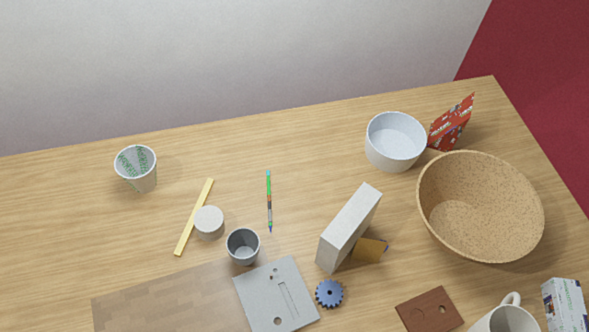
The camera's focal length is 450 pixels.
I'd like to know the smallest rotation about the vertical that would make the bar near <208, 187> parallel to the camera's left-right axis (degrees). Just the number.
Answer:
74
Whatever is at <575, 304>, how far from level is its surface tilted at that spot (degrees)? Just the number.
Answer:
0
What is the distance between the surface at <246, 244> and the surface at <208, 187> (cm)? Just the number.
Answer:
13
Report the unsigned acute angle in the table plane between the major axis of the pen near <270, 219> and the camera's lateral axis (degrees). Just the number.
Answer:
86
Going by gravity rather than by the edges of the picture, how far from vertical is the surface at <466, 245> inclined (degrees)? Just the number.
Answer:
90
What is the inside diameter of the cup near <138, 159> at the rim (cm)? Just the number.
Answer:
7
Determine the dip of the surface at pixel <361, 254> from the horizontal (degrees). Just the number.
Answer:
90
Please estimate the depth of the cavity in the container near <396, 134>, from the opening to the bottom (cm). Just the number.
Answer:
5
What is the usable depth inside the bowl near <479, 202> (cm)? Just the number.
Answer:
9
